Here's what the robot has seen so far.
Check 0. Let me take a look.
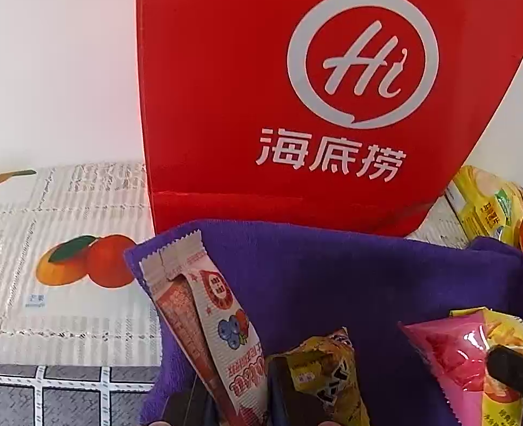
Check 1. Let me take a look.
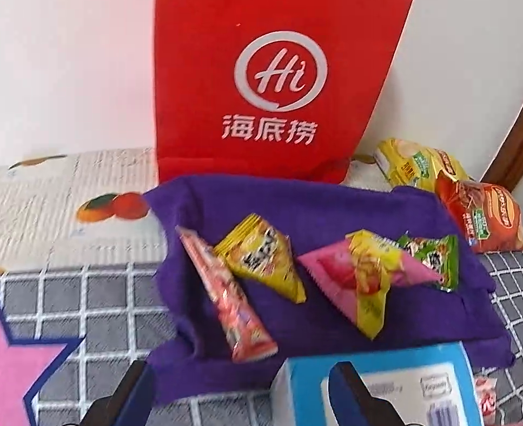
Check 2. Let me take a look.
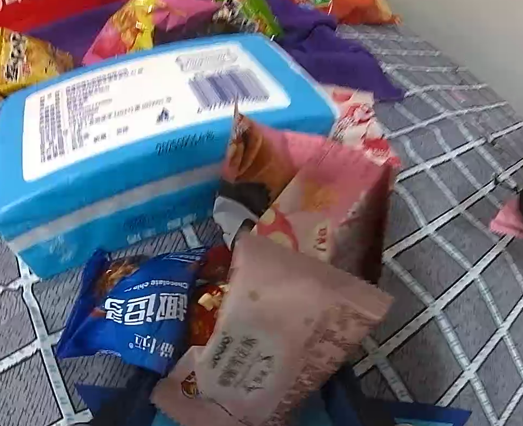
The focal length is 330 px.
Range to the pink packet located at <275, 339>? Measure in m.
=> 0.088 m
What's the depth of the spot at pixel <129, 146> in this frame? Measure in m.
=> 0.116 m
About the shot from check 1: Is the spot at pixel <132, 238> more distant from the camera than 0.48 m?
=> no
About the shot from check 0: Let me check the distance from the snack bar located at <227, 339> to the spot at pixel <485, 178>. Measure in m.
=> 0.369 m
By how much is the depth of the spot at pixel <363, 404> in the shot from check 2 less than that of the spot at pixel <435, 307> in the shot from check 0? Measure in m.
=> 0.154 m
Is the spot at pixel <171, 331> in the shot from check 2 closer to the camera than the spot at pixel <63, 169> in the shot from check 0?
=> yes
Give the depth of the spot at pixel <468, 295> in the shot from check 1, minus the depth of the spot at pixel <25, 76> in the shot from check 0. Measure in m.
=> 0.101 m
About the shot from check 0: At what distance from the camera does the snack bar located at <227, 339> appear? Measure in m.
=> 0.087 m
